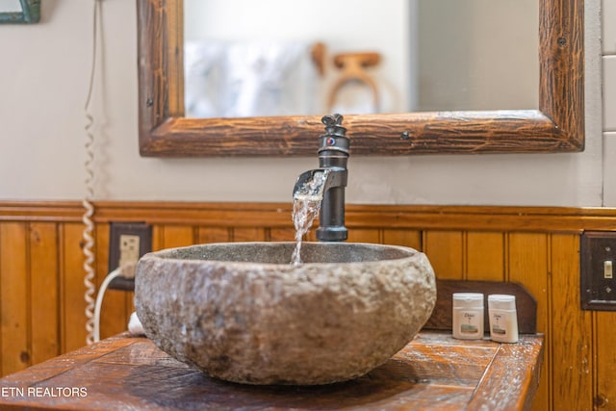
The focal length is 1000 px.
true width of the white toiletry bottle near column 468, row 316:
0.05 m
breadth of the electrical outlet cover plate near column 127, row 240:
0.08 m
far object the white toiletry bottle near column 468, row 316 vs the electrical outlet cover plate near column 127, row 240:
the electrical outlet cover plate
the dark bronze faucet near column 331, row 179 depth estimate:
1.51 m
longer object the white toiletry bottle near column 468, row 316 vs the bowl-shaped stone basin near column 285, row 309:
the bowl-shaped stone basin
